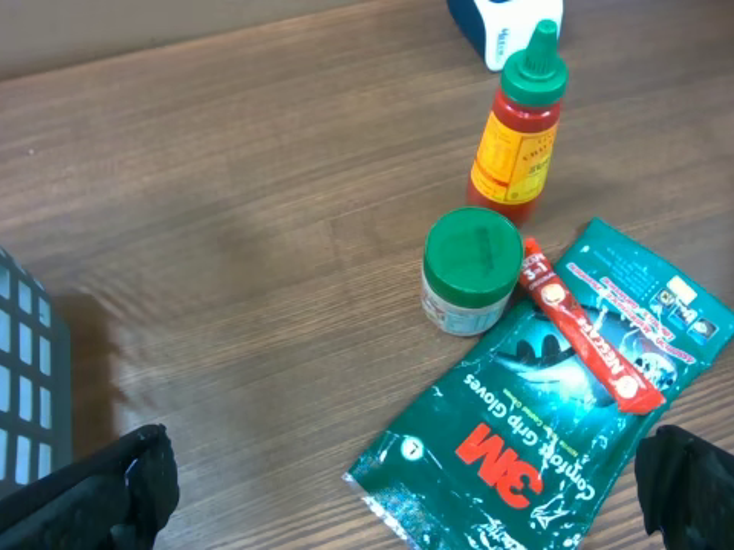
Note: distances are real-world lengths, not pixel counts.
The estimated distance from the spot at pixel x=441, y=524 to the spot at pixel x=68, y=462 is 25.5 cm.
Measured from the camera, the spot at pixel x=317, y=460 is 35.1 cm away.
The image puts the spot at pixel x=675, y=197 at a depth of 42.3 cm.
